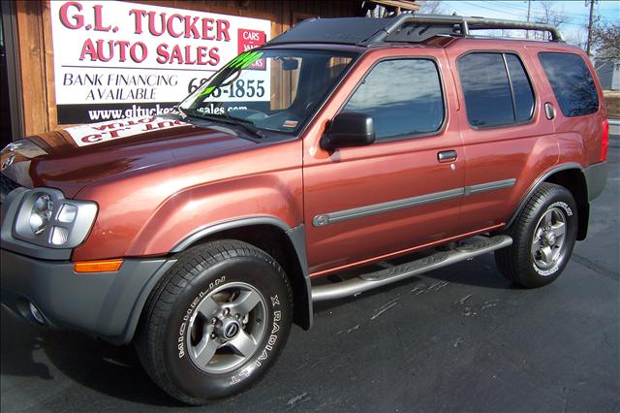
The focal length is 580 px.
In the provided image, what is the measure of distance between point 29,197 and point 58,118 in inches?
195

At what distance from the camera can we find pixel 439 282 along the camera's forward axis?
497 cm

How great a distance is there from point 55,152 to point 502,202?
122 inches

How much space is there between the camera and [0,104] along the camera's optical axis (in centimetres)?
779

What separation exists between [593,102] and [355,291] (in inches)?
119

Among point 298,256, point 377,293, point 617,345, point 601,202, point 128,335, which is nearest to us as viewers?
point 128,335

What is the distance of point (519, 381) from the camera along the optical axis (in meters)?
3.40

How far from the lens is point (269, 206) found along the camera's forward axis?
3.06m

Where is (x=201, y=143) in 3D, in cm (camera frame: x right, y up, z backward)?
(-59, 34, -313)

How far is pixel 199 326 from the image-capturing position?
304 centimetres

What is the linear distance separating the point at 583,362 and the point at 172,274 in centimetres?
263

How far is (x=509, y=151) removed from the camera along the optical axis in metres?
4.25

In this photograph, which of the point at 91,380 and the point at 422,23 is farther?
the point at 422,23

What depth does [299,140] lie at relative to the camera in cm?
324

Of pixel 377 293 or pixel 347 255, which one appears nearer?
pixel 347 255

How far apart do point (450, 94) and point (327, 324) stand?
181 centimetres

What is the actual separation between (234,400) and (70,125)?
209 inches

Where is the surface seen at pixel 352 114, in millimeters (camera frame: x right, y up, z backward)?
(232, 505, -3191)

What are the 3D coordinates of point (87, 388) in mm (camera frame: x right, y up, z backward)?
(-1206, -985, -3139)

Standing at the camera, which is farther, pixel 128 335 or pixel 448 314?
pixel 448 314

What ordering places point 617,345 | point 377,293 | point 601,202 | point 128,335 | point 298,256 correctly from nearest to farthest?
point 128,335 < point 298,256 < point 617,345 < point 377,293 < point 601,202

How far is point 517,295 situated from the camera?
15.6 feet

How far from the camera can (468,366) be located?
11.6 feet
